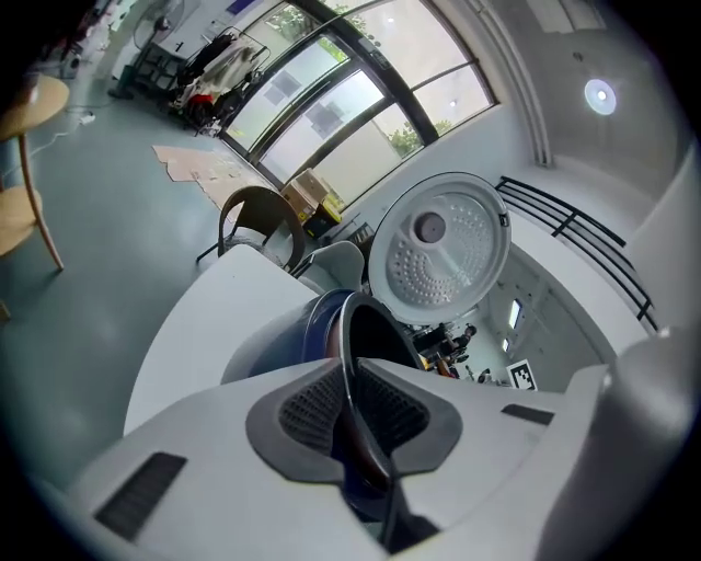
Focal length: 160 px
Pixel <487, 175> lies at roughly 2.6 meters from the camera.
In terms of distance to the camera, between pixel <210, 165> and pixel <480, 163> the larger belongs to pixel <480, 163>.
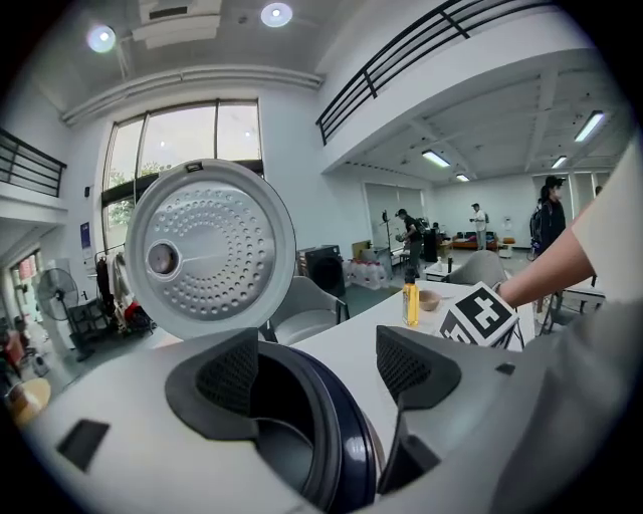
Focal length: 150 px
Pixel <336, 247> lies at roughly 2.5 meters from the camera.
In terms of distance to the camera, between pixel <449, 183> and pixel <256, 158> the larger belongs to pixel <449, 183>.
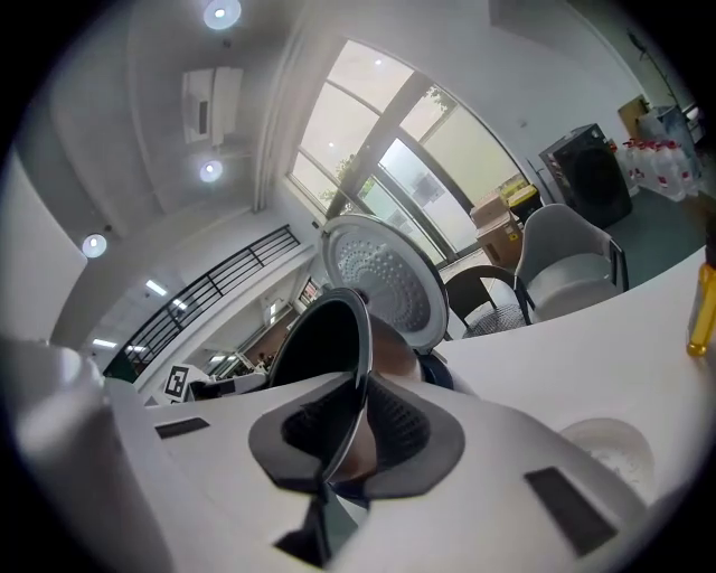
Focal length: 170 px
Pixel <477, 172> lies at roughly 2.1 meters from the camera.
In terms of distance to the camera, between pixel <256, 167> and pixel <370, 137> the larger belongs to pixel <256, 167>.
